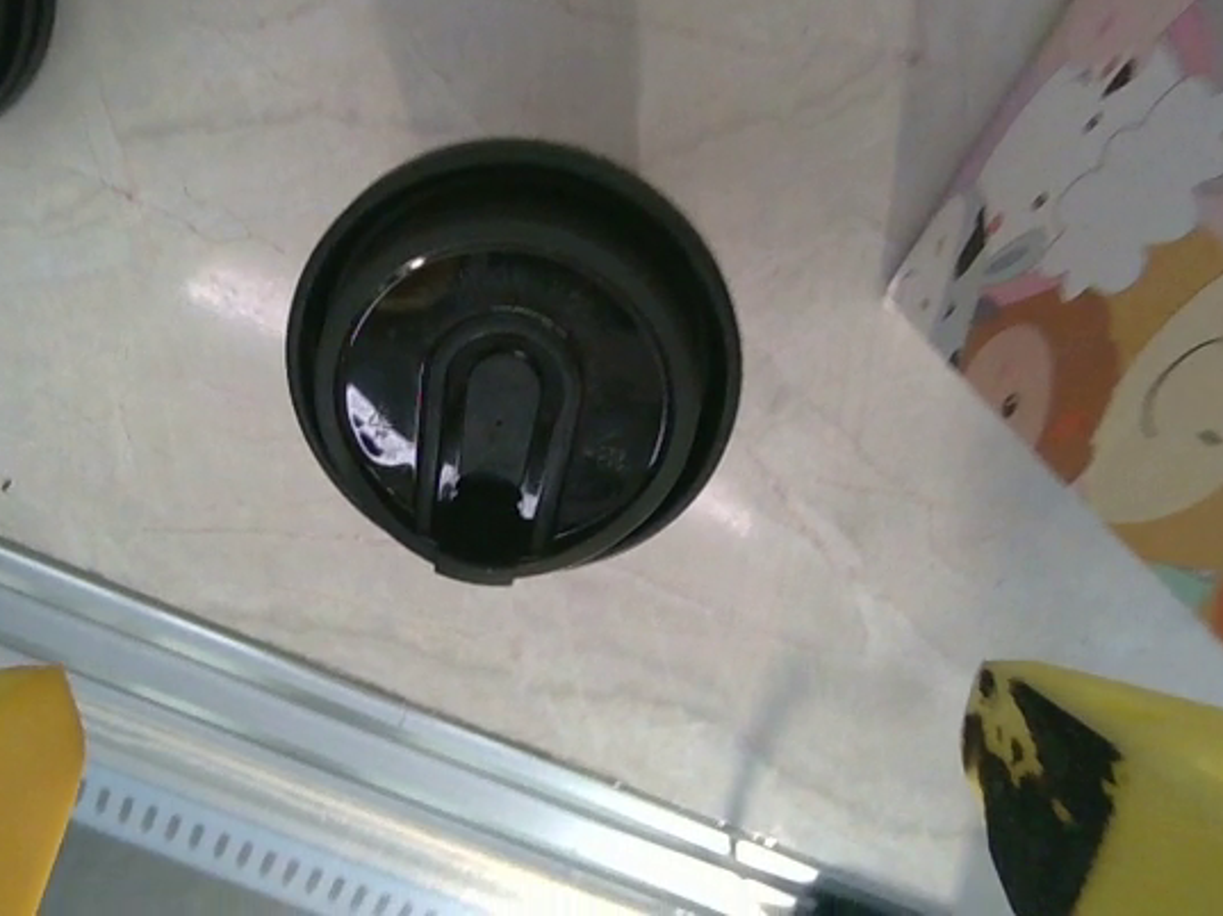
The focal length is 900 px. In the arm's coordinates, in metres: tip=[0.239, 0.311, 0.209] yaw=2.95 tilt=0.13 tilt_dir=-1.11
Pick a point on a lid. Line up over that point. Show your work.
Lid: at (511, 336)
Spot straight below the gripper: (547, 422)
Gap right in the image ≈ -0.006 m
Gap up in the image ≈ 0.016 m
Image right, in the arm's axes = (cos(yaw), sin(yaw)) = (cos(2.95), sin(2.95)) = (-0.982, 0.190)
Image up, in the arm's axes = (-sin(yaw), cos(yaw)) = (-0.190, -0.982)
Move = gap right * image right + gap up * image up = -0.006 * (-0.982, 0.190) + 0.016 * (-0.190, -0.982) = (0.003, -0.017) m
Target = tip + move = (0.239, 0.311) + (0.003, -0.017) = (0.242, 0.294) m
Distance to move = sqrt(0.003^2 + (-0.017)^2) = 0.017 m
Lined up to begin with (within 0.02 m)? 0.017 < 0.02, so yes
